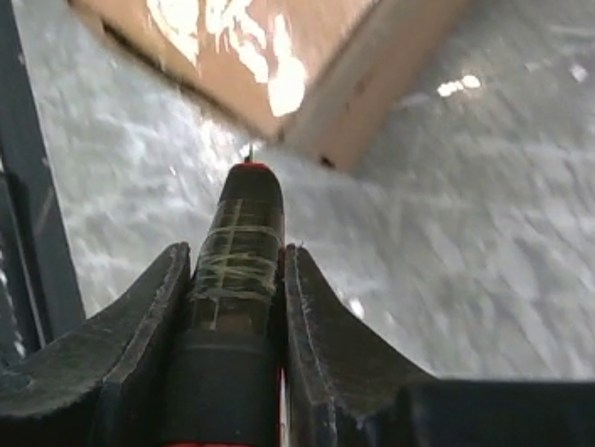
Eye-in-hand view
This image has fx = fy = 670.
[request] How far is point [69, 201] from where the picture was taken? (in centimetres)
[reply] Close to 33.3 centimetres.
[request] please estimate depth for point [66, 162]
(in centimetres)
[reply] 33.3 centimetres from the camera.
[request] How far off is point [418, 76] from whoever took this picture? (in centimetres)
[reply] 30.2 centimetres, roughly.
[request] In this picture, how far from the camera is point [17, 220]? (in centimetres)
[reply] That's 34.3 centimetres.
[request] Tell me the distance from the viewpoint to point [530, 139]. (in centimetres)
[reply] About 29.6 centimetres from the camera.
